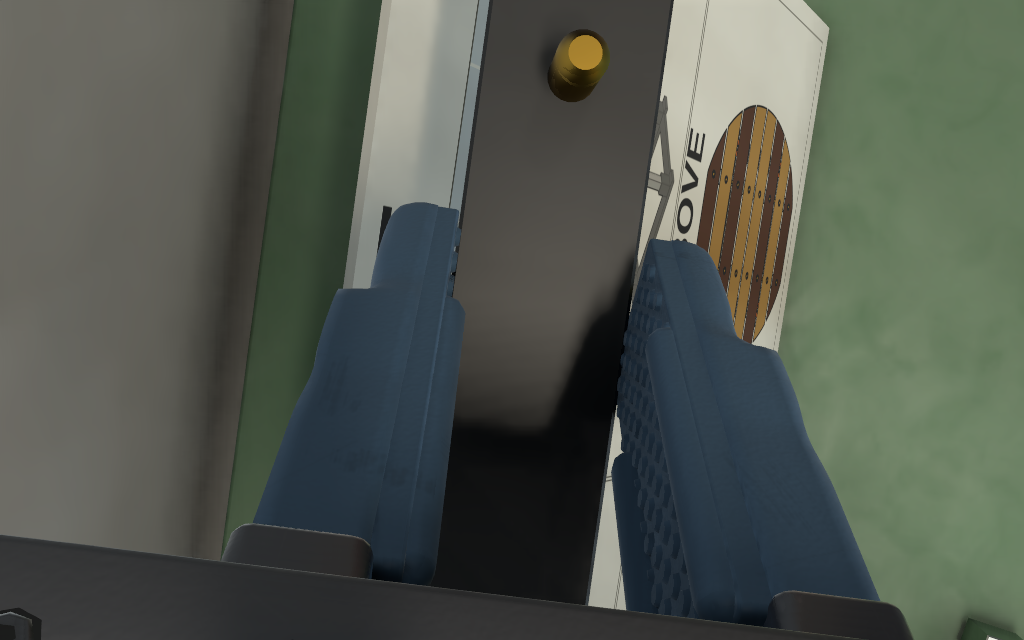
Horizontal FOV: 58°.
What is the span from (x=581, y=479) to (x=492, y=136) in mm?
58

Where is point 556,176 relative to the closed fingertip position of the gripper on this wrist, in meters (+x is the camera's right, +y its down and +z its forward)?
(0.003, -0.020, -0.002)

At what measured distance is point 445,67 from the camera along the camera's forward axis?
229 millimetres

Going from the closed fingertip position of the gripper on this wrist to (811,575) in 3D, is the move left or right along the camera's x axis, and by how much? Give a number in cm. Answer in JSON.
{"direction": "right", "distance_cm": 2.3}

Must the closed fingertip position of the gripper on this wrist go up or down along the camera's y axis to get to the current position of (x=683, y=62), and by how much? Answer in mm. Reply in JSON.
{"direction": "up", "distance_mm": 89}

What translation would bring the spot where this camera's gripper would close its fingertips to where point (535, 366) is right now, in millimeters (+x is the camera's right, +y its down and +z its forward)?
(-1, 12, -2)

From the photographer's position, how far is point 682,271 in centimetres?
13.7

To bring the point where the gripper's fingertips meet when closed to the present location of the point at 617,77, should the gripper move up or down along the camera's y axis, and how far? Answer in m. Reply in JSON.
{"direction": "up", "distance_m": 0.036}

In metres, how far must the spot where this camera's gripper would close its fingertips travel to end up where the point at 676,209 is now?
0.203

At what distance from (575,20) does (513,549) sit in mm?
87

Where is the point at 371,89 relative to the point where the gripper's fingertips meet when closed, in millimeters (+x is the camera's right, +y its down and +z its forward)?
(-37, -49, 60)

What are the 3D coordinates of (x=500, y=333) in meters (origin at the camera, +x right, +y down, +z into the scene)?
(-0.002, 0.002, 0.151)

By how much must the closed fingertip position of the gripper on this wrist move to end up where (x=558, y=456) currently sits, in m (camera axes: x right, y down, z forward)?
(0.003, 0.026, -0.001)

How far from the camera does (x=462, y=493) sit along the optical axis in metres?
0.152

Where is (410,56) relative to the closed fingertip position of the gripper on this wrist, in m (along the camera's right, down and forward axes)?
(-0.029, -0.059, 0.065)

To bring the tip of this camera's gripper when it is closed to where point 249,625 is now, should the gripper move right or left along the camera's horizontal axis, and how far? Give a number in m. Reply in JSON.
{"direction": "left", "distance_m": 0.022}

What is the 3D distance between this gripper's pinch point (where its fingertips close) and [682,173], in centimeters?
20.7

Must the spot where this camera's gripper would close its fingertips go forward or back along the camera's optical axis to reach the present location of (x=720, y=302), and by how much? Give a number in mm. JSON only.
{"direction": "back", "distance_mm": 22}

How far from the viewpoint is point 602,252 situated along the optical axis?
15.2 cm

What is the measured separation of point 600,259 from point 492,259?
0.058 ft
